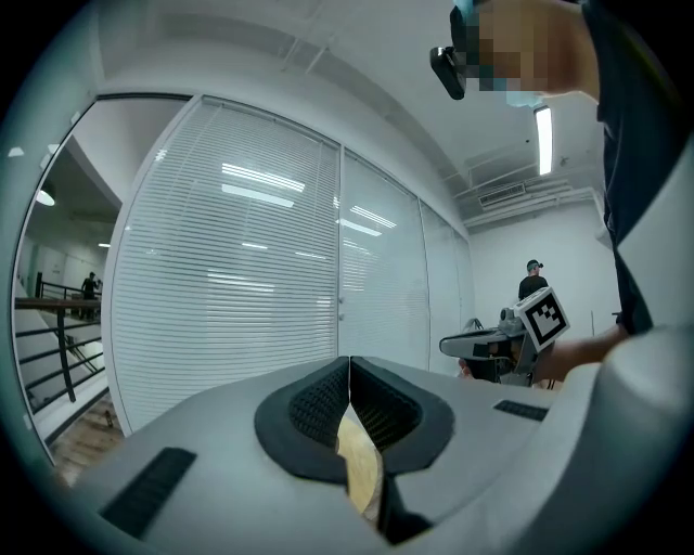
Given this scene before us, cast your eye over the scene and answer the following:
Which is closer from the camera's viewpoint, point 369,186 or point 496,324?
point 369,186

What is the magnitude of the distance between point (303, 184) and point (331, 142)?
57.6 cm

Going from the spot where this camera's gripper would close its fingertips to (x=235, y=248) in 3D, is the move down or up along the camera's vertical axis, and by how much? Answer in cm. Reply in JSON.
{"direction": "up", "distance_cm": 18.4}

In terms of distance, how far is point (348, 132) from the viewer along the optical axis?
126.5 centimetres

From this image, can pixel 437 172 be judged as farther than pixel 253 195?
Yes

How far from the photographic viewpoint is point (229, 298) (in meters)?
0.629

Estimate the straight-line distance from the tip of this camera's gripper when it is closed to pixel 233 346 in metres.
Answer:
0.762

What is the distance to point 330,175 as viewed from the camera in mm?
1080

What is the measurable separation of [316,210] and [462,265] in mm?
2862

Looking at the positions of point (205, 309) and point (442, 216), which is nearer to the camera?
point (205, 309)

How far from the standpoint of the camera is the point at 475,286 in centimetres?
311.3

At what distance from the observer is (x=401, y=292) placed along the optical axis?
136.4 cm

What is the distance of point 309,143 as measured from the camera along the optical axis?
3.307 ft

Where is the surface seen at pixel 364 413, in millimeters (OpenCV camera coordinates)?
(10, 85, 83)

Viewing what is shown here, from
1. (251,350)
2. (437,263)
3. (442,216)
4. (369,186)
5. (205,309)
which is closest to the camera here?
(205,309)

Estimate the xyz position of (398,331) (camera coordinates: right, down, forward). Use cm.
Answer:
(40.7, 45.1, 127.4)

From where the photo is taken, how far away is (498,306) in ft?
8.888

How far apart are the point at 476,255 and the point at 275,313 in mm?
4138

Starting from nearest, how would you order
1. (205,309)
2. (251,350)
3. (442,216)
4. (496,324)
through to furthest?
1. (205,309)
2. (251,350)
3. (442,216)
4. (496,324)

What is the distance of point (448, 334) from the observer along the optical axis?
1.923 metres

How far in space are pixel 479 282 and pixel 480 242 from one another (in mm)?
938

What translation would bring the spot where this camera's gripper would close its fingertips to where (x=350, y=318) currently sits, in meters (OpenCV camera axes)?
(0.003, 0.207, 0.885)

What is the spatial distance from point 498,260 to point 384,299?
3.427 metres

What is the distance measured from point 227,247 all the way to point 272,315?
1.277ft

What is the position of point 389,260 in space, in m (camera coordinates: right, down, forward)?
(0.336, -0.130, 1.317)

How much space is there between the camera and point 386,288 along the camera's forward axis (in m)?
1.245

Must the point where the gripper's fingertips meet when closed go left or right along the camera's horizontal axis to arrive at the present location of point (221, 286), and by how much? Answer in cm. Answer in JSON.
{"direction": "left", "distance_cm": 57.1}
